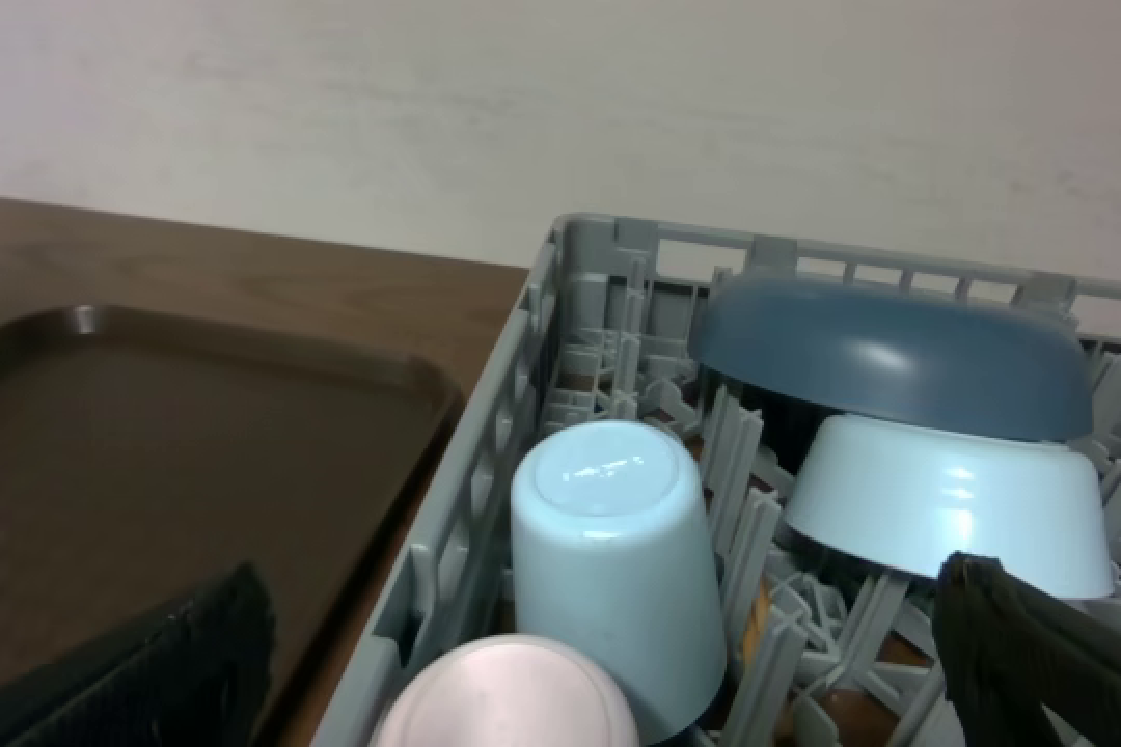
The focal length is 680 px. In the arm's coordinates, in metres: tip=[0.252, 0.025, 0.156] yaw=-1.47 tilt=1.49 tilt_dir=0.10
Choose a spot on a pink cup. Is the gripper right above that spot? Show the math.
Pink cup: pixel (501, 696)
Spot straight below the gripper: below the image
Offset right in the image ≈ -0.015 m
Offset up in the image ≈ 0.025 m
Image right, in the arm's axes = (cos(yaw), sin(yaw)) = (cos(-1.47), sin(-1.47)) = (0.101, -0.995)
Image up, in the arm's axes = (-sin(yaw), cos(yaw)) = (0.995, 0.101)
Move = offset right × image right + offset up × image up = -0.015 × (0.101, -0.995) + 0.025 × (0.995, 0.101) = (0.023, 0.017) m
New position = tip + move = (0.252, 0.025) + (0.023, 0.017) = (0.275, 0.042) m
Length of the move = √(0.023² + 0.017²) = 0.029 m
Lined up (within 0.02 m)? 0.029 ≥ 0.02, so no
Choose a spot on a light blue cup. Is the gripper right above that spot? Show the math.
Light blue cup: pixel (615, 542)
Spot straight below the gripper: below the image
Offset right in the image ≈ 0.011 m
Offset up in the image ≈ 0.066 m
Image right, in the arm's axes = (cos(yaw), sin(yaw)) = (cos(-1.47), sin(-1.47)) = (0.101, -0.995)
Image up, in the arm's axes = (-sin(yaw), cos(yaw)) = (0.995, 0.101)
Move = offset right × image right + offset up × image up = 0.011 × (0.101, -0.995) + 0.066 × (0.995, 0.101) = (0.067, -0.004) m
New position = tip + move = (0.252, 0.025) + (0.067, -0.004) = (0.319, 0.021) m
Length of the move = √(0.067² + (-0.004)²) = 0.067 m
Lined up (within 0.02 m)? 0.067 ≥ 0.02, so no
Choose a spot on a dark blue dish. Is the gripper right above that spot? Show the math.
Dark blue dish: pixel (885, 355)
Spot straight below the gripper: below the image
Offset right in the image ≈ 0.125 m
Offset up in the image ≈ 0.180 m
Image right, in the arm's axes = (cos(yaw), sin(yaw)) = (cos(-1.47), sin(-1.47)) = (0.101, -0.995)
Image up, in the arm's axes = (-sin(yaw), cos(yaw)) = (0.995, 0.101)
Move = offset right × image right + offset up × image up = 0.125 × (0.101, -0.995) + 0.180 × (0.995, 0.101) = (0.192, -0.106) m
New position = tip + move = (0.252, 0.025) + (0.192, -0.106) = (0.444, -0.081) m
Length of the move = √(0.192² + (-0.106)²) = 0.219 m
Lined up (within 0.02 m)? 0.219 ≥ 0.02, so no
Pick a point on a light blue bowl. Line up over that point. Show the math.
Light blue bowl: pixel (949, 499)
Spot straight below the gripper: below the image
Offset right in the image ≈ 0.128 m
Offset up in the image ≈ 0.114 m
Image right, in the arm's axes = (cos(yaw), sin(yaw)) = (cos(-1.47), sin(-1.47)) = (0.101, -0.995)
Image up, in the arm's axes = (-sin(yaw), cos(yaw)) = (0.995, 0.101)
Move = offset right × image right + offset up × image up = 0.128 × (0.101, -0.995) + 0.114 × (0.995, 0.101) = (0.126, -0.116) m
New position = tip + move = (0.252, 0.025) + (0.126, -0.116) = (0.378, -0.091) m
Length of the move = √(0.126² + (-0.116)²) = 0.171 m
Lined up before the move (within 0.02 m)? 0.171 ≥ 0.02, so no
